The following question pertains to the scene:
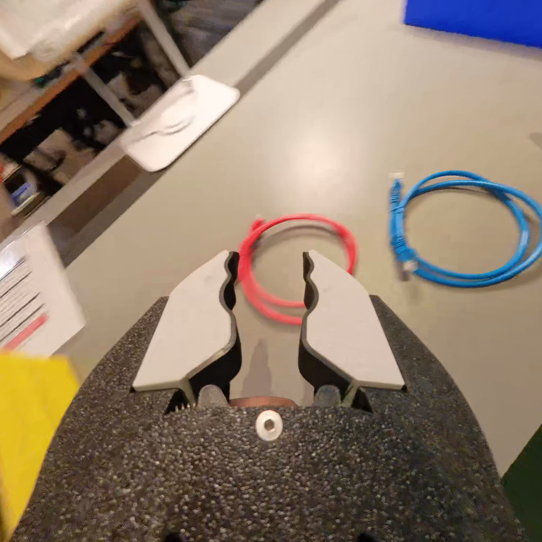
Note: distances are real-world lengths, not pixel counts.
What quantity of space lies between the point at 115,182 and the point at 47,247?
17.2cm

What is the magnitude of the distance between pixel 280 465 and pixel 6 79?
2.187 meters

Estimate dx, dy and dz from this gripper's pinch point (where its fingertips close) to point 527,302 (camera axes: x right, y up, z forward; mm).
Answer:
(250, -41, 78)

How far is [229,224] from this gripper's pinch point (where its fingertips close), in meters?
0.216

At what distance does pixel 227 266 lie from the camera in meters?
0.112

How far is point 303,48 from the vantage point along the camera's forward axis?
440 mm

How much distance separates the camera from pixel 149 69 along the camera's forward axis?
152.6 centimetres

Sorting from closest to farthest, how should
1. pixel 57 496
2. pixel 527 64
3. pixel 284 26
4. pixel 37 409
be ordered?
pixel 57 496
pixel 37 409
pixel 527 64
pixel 284 26

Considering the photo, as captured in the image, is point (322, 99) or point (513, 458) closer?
point (513, 458)

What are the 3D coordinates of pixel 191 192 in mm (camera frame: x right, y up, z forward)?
(-134, 132, 382)

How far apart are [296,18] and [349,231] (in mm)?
517

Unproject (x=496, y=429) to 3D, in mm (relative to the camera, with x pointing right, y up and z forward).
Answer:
(195, -137, 197)

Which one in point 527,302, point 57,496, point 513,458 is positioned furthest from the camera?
point 527,302

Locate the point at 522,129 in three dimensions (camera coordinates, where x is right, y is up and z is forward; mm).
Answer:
(310, 174, 280)

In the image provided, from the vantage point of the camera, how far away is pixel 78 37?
1.091ft

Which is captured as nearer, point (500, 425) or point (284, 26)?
point (500, 425)

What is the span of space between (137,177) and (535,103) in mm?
604

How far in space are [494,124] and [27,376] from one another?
651mm

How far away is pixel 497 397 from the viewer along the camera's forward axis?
20.4 centimetres

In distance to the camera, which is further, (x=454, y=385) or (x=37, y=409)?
(x=37, y=409)

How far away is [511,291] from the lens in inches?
8.96

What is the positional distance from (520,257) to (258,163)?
0.345 meters

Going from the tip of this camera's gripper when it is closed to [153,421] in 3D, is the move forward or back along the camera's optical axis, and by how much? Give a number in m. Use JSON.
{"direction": "back", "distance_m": 0.090}

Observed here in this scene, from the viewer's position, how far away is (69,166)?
208.0 cm

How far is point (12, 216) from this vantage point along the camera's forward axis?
6.747ft

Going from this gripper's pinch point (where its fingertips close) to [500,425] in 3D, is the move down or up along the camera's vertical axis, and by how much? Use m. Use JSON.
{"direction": "down", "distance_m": 0.144}

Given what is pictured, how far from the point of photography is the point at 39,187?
1453mm
